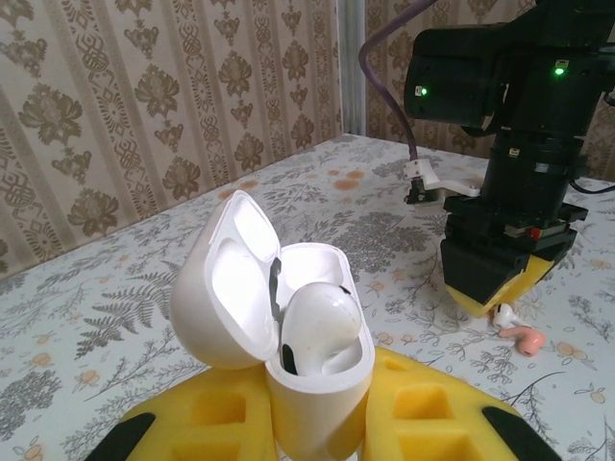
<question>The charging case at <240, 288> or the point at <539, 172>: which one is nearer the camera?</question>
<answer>The nearer one is the charging case at <240, 288>.</answer>
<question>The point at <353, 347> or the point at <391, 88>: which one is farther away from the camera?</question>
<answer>That's the point at <391, 88>.</answer>
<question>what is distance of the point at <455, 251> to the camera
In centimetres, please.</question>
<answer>The camera is 29.3 centimetres from the point at <455, 251>.</answer>
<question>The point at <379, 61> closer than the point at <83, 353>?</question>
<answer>No</answer>
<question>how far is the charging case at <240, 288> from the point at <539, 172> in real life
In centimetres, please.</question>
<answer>Best guess: 25.8 centimetres.</answer>
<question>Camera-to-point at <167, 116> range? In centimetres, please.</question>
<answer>Roughly 56.5 centimetres.</answer>
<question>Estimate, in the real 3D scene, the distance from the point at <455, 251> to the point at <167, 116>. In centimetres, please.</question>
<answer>Close to 46.8 centimetres.</answer>
